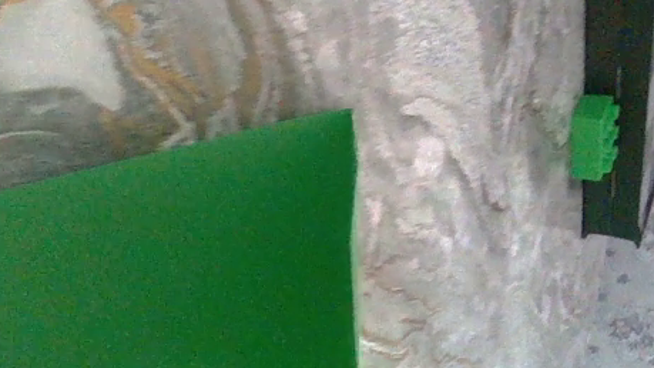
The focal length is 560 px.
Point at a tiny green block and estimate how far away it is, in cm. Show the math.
Position in the image: (594, 131)
Edge pixels: (595, 96), (595, 180)
Apparent size = 180 - 96 = 84 px
Actual size ≈ 5.6 cm
Distance from the camera = focal length * actual size / apparent size = 560 * 5.6 / 84 = 37.3 cm
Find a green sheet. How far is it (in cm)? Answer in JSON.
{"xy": [133, 303], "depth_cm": 9.9}
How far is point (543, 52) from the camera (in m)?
0.29
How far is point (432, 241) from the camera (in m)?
0.21
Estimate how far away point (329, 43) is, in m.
0.14
